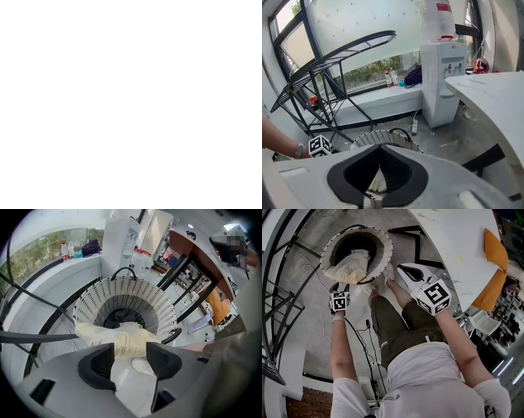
Query: Do you think the spot at 441,93 or the spot at 445,109 is closer to the camera? Tell me briefly.
Result: The spot at 441,93 sits closer.
Query: How far does the spot at 419,32 sit from the spot at 324,147, in cm? Tell me briefly.
Result: Best guess: 141.6cm.
Query: When you look at this photo, can you tell me which of the two, the spot at 419,32 or the spot at 414,147, is positioned farther away from the camera that took it? Tell me briefly.
Result: That's the spot at 419,32.
Query: How far apart, point to point, are the spot at 374,93 and the spot at 417,36, in cm? Tell me briefly.
Result: They're about 96.5cm apart.
Query: Please estimate how far the spot at 445,109 lies from the spot at 441,93. Measure in cm. Tell me briefly.
Result: I'd say 21.5cm.
Query: Is the spot at 374,93 more than 230cm from where the picture was taken? Reply YES or NO.
Result: NO.
Query: Compute the depth of the spot at 324,147 in camera coordinates. Measure in cm. Tell me briefly.
Result: Depth: 22.4cm.
